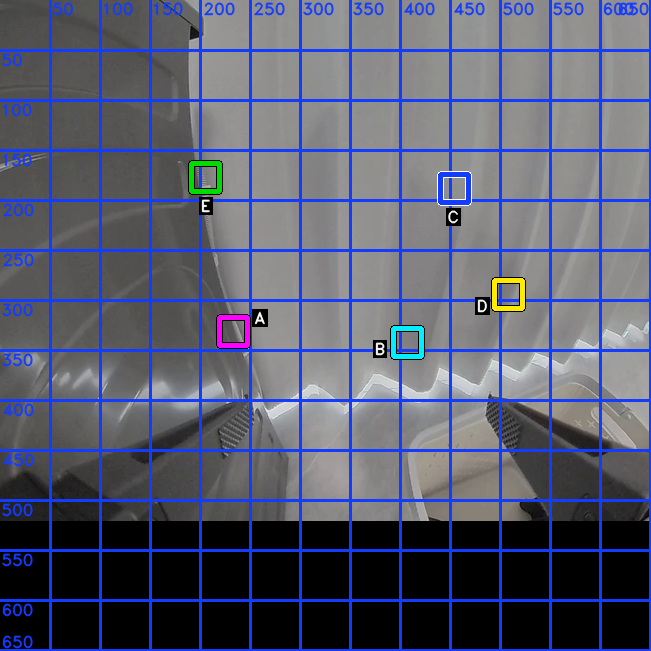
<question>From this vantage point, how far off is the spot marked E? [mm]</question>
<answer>394 mm</answer>
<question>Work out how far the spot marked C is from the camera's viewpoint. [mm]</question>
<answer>417 mm</answer>
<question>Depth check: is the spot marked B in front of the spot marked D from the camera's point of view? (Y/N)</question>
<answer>N</answer>
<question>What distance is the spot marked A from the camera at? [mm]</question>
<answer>342 mm</answer>
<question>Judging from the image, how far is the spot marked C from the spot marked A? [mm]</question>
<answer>441 mm</answer>
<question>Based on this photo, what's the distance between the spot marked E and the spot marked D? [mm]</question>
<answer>682 mm</answer>
